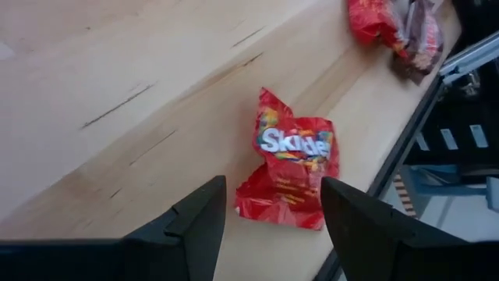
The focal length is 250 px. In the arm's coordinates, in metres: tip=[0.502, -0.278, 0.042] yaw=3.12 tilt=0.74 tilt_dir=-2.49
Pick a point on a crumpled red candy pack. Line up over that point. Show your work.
Crumpled red candy pack: at (295, 167)
Where the gripper would land: (249, 184)
Gap right in the image ≈ 0.028 m
Gap up in the image ≈ 0.008 m
Image right, in the arm's axes = (cos(yaw), sin(yaw)) = (cos(3.12), sin(3.12)) = (-1.000, 0.022)
Image up, in the arm's axes = (-sin(yaw), cos(yaw)) = (-0.022, -1.000)
Move = gap right × image right + gap up × image up = 0.028 × (-1.000, 0.022) + 0.008 × (-0.022, -1.000) = (-0.028, -0.007) m
New position = tip + move = (0.502, -0.278) + (-0.028, -0.007) = (0.474, -0.285) m
Length of the move = √((-0.028)² + (-0.007)²) = 0.029 m
Already lined up (within 0.02 m)? 0.029 ≥ 0.02, so no
